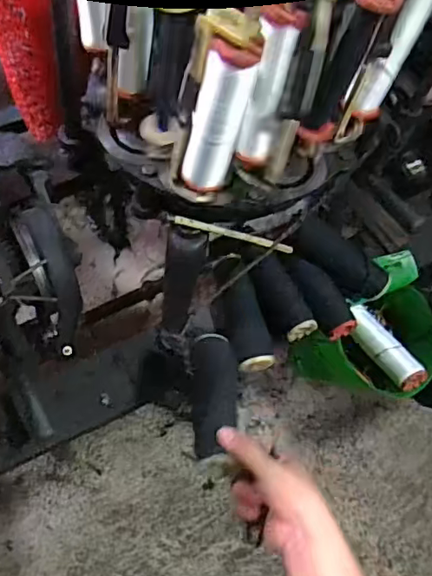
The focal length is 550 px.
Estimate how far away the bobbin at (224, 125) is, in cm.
48.4
